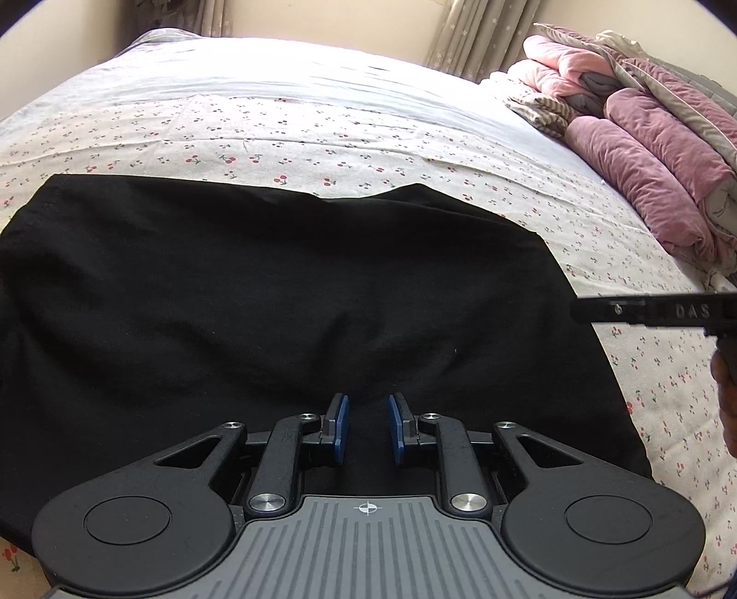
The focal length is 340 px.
viewer distance to the point at (563,71) - 84 cm
depth order the point at (427,532) vs the point at (444,259) - farther - the point at (444,259)
the point at (539,346) depth from viewpoint - 23 cm
the point at (546,128) z-depth - 86 cm
sensor-to-point at (185,344) distance - 15 cm
depth reading for the point at (298,393) - 16 cm
